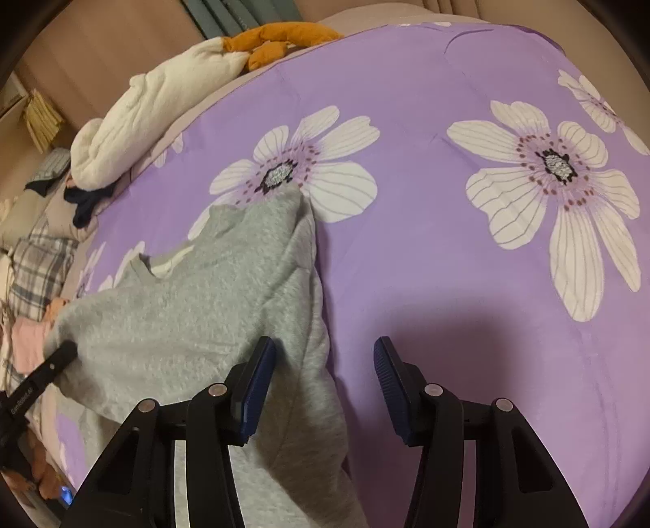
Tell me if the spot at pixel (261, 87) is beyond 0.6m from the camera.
No

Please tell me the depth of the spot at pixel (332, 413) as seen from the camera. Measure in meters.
~0.115m

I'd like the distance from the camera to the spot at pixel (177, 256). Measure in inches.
~9.8in

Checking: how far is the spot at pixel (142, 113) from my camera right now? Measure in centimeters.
~34.2cm

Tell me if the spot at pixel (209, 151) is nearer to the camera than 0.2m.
No

